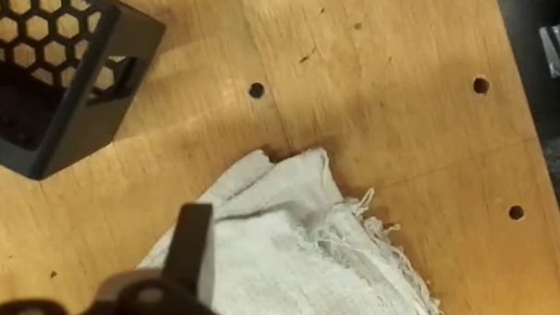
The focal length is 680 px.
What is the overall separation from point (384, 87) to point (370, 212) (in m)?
0.077

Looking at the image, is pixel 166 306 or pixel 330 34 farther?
pixel 330 34

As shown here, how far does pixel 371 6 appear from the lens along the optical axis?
398mm

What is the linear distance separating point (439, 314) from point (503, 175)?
9.3 centimetres

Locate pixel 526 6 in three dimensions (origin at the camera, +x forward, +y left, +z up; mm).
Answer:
(508, -185, 113)

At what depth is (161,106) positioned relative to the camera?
0.405 m

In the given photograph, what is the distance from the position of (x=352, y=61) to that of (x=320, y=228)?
0.101 metres

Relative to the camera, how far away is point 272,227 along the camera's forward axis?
388 mm

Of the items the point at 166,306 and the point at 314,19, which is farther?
the point at 314,19

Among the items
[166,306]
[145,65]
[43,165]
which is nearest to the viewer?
[166,306]

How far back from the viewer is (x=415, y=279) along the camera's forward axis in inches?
15.92

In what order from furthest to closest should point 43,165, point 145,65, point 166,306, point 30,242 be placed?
point 30,242
point 145,65
point 43,165
point 166,306

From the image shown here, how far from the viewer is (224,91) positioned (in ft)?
1.325

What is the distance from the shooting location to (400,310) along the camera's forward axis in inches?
15.80

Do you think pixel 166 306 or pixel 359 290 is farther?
pixel 359 290

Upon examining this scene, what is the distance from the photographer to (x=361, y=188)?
41.4 cm

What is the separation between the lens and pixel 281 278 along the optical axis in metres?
0.404

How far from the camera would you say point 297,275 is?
402mm

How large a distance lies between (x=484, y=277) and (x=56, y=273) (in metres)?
0.264

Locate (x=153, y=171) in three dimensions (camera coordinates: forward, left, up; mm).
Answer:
(410, 77, -8)

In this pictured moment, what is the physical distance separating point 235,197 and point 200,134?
44 mm

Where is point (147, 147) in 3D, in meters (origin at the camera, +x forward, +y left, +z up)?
(0.408, 0.080, 0.006)

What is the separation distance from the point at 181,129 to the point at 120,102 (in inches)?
2.21
